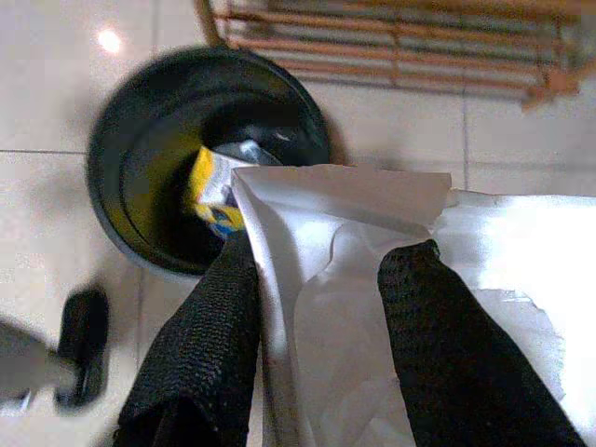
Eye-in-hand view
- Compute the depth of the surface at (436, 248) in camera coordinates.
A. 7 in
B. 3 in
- B
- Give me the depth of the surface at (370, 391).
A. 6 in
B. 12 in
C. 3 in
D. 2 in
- C
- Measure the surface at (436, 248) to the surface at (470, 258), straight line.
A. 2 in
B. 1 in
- A
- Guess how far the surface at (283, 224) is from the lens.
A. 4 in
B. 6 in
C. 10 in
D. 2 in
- A
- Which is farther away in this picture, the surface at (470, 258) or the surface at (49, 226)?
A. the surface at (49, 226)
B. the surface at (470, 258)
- A
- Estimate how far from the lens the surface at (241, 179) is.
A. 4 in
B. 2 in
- A
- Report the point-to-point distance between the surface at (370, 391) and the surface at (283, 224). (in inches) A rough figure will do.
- 2 in.
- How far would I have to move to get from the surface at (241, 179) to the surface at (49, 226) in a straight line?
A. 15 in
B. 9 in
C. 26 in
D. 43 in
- C
